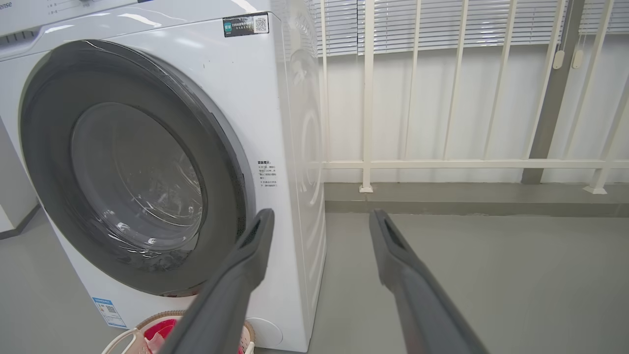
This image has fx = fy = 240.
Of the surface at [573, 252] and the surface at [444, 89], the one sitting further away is the surface at [444, 89].
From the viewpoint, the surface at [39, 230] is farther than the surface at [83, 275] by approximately 0.730 meters.
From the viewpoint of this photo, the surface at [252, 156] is 0.410 meters away.
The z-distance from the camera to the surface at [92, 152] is 0.502 meters.
